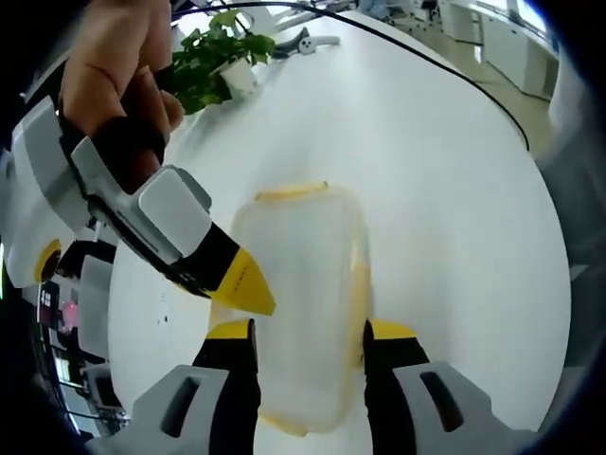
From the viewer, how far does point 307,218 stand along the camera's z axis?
22.5 centimetres

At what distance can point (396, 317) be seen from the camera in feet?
0.496

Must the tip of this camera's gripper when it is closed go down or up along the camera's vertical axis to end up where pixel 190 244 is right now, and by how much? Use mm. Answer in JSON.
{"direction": "up", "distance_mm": 45}

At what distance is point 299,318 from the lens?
0.606 feet

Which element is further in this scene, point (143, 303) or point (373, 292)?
point (143, 303)

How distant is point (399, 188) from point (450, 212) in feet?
0.200

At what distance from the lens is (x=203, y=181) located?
0.357m

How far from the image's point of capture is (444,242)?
0.156m

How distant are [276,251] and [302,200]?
0.068 m

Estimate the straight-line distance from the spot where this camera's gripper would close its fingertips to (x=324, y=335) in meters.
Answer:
0.069

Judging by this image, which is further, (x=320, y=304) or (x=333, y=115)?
(x=333, y=115)

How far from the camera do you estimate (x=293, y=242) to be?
22.1 centimetres

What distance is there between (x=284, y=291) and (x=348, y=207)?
0.366 feet

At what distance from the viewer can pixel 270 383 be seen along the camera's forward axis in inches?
6.50

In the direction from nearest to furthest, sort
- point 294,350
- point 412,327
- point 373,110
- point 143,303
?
point 412,327, point 294,350, point 373,110, point 143,303

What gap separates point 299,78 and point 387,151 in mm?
341

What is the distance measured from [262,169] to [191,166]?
0.258m

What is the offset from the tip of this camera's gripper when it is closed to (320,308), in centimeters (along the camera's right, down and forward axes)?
(1.4, 2.6, 5.6)

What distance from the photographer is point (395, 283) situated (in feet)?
0.534

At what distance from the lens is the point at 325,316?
0.176m

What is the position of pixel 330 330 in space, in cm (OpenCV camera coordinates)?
(2.1, 9.5, 16.9)

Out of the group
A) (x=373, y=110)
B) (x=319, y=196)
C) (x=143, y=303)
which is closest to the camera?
(x=319, y=196)

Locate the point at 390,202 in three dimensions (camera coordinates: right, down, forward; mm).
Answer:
(85, -26, 193)

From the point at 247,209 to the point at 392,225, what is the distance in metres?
0.187

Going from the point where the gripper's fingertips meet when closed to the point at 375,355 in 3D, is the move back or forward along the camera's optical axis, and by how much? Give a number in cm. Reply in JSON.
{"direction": "back", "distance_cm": 6.0}

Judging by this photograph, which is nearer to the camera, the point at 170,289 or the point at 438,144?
the point at 438,144

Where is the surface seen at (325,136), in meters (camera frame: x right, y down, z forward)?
(0.025, -0.132, 0.267)
